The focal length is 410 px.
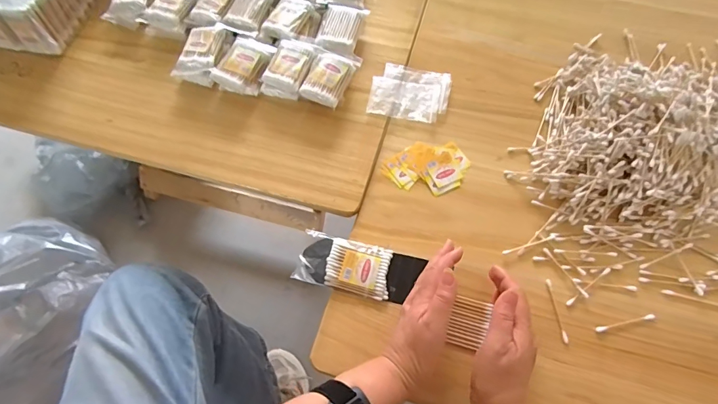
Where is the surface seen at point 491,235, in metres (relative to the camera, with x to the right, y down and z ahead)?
(0.166, 0.041, 0.511)

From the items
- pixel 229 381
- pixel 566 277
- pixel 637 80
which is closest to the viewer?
pixel 566 277

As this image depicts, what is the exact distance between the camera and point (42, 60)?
2.165 ft

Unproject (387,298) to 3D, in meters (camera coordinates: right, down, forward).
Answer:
(0.034, 0.114, 0.480)

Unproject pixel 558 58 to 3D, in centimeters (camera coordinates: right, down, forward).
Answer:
(30.4, -21.8, 62.2)

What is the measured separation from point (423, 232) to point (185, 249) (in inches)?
30.74

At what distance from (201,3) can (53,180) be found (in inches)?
26.91

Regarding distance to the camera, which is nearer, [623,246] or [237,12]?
[623,246]

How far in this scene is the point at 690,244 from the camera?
49.2 cm

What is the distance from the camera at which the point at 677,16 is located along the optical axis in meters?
0.646

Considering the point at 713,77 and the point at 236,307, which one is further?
the point at 236,307

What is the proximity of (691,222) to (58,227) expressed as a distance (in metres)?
1.208

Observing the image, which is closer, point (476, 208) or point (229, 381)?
point (476, 208)

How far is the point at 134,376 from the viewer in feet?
1.512

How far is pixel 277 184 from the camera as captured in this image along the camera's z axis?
0.549m

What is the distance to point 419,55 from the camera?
2.098ft

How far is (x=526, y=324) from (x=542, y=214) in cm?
17.4

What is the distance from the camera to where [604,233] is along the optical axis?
19.64 inches

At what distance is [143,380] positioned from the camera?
46.0 centimetres

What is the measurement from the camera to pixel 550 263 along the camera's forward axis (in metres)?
0.492

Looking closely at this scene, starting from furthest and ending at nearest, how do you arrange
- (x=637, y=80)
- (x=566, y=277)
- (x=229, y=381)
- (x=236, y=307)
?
(x=236, y=307), (x=229, y=381), (x=637, y=80), (x=566, y=277)

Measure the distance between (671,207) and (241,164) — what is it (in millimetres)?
550
